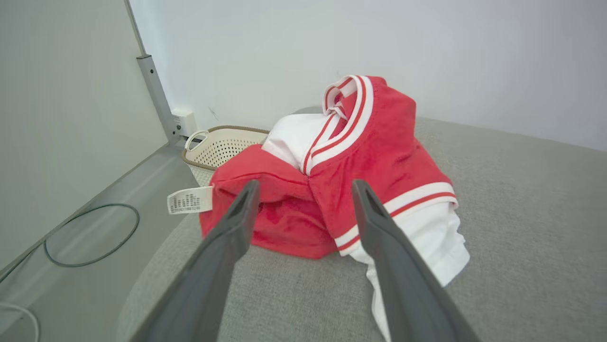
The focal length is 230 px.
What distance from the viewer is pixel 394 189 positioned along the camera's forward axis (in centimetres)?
19.1

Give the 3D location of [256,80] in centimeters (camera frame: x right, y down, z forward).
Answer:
(-13.0, -25.0, 68.8)

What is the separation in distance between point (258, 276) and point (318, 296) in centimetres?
5.4

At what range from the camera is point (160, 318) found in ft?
0.175

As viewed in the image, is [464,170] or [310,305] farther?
[464,170]

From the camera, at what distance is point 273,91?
2.267 ft

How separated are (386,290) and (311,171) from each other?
123 mm

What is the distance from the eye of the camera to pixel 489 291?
0.174m

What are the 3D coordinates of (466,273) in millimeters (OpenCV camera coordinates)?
(137, 89, 185)

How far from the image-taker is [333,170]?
0.601 feet

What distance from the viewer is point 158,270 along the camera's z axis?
21.4cm

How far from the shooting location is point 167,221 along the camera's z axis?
0.705 meters

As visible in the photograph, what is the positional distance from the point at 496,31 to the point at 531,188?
0.380 metres

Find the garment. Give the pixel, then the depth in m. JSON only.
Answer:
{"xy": [341, 175], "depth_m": 0.183}

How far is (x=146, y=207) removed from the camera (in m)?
0.756

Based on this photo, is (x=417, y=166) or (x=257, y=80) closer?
(x=417, y=166)

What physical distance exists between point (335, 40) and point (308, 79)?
0.121 m
